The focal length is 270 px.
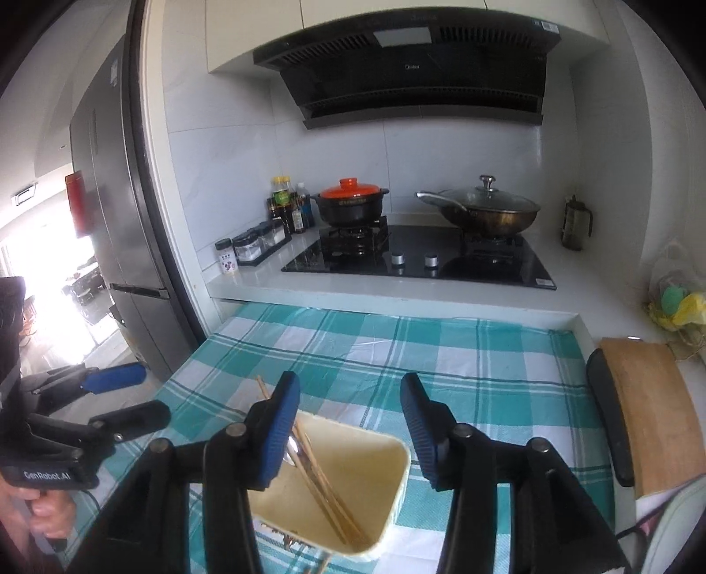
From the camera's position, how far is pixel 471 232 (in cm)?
65.6

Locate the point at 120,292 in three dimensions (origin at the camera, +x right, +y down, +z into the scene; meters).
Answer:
(-1.191, -0.069, 1.040)

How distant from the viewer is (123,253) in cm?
82.7

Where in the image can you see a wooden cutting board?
(653,411)

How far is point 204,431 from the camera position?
1.270ft

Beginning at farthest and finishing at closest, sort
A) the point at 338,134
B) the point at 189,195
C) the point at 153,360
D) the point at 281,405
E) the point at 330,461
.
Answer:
the point at 153,360 > the point at 338,134 > the point at 189,195 > the point at 330,461 > the point at 281,405

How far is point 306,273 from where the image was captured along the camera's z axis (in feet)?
2.404

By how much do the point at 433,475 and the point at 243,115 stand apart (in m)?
1.143

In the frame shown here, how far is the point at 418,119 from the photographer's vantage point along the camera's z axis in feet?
2.641

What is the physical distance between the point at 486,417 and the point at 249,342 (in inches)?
20.05

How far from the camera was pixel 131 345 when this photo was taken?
143.5 cm

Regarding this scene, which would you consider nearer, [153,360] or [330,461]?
[330,461]

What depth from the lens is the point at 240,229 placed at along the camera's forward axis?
90.4 centimetres

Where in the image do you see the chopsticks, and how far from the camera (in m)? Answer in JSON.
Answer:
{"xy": [324, 490], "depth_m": 0.256}

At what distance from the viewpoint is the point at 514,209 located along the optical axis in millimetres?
549

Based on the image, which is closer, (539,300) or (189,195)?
(539,300)

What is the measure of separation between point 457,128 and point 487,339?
772mm

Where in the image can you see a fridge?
(115,247)

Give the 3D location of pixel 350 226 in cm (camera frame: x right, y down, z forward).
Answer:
(0.5, -24.2, 80.5)

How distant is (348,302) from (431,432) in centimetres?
55.7
